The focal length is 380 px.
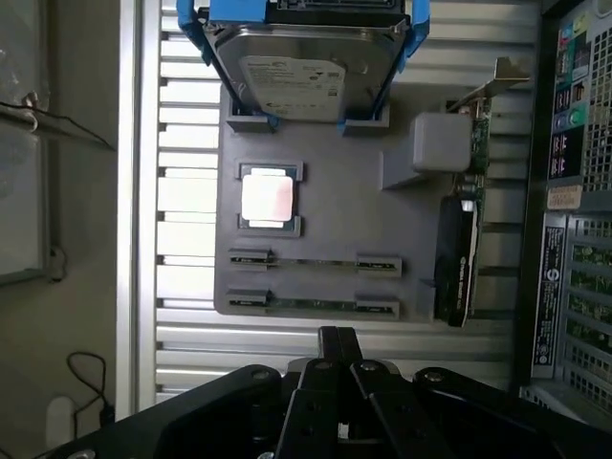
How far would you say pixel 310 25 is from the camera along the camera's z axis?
6.93 inches

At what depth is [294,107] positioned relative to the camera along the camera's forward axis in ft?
0.929

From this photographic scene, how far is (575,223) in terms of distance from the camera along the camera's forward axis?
302 millimetres

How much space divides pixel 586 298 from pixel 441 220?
12.6cm

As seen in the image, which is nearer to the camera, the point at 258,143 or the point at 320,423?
the point at 320,423

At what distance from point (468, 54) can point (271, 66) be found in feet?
0.685

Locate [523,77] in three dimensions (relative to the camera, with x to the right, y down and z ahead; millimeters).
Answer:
(119, -85, 204)

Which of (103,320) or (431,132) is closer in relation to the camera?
(431,132)

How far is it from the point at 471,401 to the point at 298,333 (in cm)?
25.9

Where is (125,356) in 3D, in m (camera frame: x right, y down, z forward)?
(-0.167, 0.114, 0.348)

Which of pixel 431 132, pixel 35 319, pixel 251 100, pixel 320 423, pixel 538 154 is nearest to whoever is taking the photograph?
pixel 320 423

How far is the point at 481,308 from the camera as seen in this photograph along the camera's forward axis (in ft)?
1.108

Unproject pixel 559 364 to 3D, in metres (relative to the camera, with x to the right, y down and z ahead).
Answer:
(0.215, 0.110, 0.314)

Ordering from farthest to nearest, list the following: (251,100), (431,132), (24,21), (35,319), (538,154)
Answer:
(35,319) > (24,21) > (538,154) > (251,100) > (431,132)

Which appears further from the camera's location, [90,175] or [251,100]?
[90,175]

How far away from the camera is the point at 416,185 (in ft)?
1.063

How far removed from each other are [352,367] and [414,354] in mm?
249

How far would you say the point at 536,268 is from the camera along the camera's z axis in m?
0.316

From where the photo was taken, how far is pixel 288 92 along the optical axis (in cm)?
25.2

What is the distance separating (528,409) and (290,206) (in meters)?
0.246

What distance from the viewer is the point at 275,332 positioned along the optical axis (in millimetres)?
343

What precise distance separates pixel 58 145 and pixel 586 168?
4.520 feet

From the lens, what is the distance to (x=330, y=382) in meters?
0.101
